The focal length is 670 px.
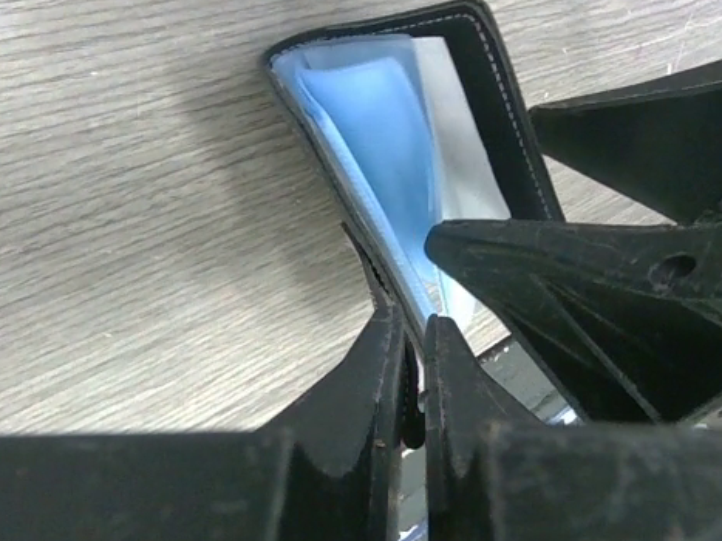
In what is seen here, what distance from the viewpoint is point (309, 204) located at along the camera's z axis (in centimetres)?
23.8

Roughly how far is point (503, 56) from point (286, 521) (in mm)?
149

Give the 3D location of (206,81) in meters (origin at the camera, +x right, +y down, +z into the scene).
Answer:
(-0.047, -0.058, 0.206)

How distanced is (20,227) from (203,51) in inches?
2.83

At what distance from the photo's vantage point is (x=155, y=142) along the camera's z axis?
0.201 meters

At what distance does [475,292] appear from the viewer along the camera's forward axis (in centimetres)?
18.3

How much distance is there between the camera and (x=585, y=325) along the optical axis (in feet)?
0.524

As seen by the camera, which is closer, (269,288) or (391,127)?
(391,127)

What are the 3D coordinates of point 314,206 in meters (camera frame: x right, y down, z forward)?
(-0.016, -0.023, 0.239)

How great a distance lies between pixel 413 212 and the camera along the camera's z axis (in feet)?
0.584

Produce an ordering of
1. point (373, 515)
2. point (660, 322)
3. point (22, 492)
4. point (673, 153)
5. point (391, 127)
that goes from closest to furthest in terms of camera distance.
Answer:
point (22, 492) → point (373, 515) → point (660, 322) → point (391, 127) → point (673, 153)

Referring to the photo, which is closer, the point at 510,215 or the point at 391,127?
the point at 391,127

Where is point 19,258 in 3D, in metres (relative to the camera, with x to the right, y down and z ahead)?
(-0.091, -0.003, 0.187)

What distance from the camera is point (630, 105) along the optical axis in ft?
0.617

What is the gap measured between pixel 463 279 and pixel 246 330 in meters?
0.087

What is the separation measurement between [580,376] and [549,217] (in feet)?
0.153

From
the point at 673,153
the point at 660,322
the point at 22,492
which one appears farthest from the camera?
the point at 673,153

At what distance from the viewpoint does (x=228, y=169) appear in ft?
0.711

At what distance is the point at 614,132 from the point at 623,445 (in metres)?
0.184

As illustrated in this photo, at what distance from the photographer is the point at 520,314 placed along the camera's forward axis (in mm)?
179

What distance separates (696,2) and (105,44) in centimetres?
33.2

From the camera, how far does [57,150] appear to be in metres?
0.186
